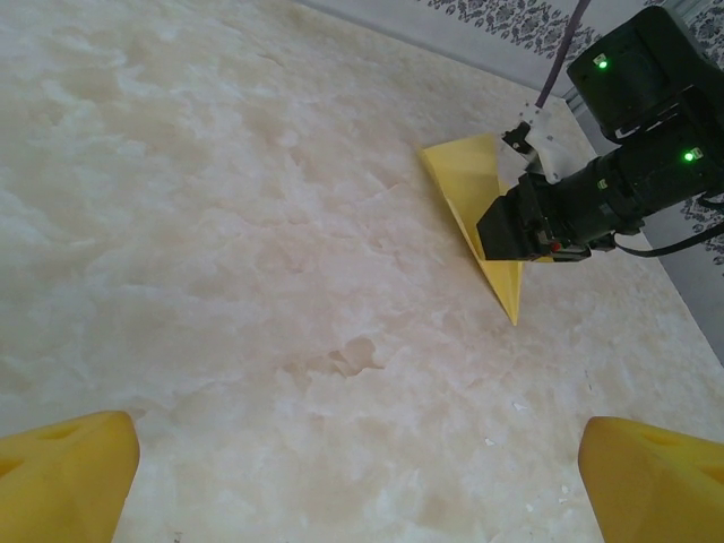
Q: How far away from the fingertips is the faint stain @ [351, 356]?
A: 230 mm
Q: How far must the arm move sideways so the gripper is aligned with the plane @ [465, 181]?
A: 110 mm to the right
Q: find the forward offset of the plane @ [465, 181] from the fingertips along the gripper's axis
A: 384 mm
